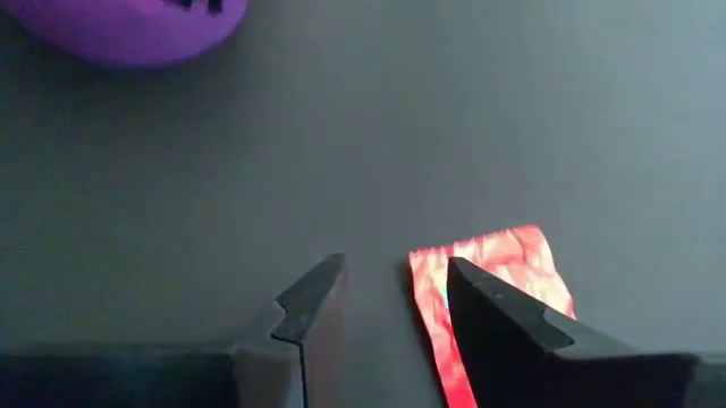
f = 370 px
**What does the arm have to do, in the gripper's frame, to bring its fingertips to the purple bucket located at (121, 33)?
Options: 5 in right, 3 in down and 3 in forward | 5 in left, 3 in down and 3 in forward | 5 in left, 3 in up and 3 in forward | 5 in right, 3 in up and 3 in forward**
5 in left, 3 in up and 3 in forward

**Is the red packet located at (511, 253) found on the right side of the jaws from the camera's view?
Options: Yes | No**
Yes

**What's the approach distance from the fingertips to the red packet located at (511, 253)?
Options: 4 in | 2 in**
2 in

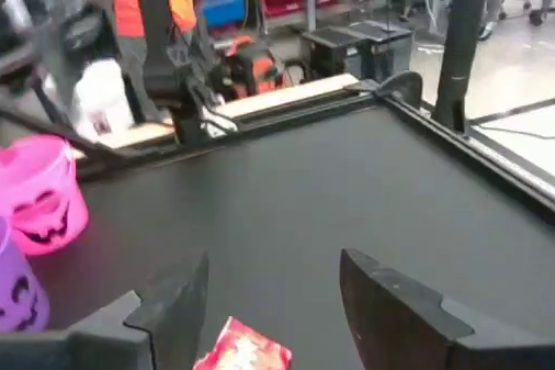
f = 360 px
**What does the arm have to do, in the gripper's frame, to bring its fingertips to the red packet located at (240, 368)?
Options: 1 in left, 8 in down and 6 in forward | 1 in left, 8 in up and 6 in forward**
1 in left, 8 in down and 6 in forward

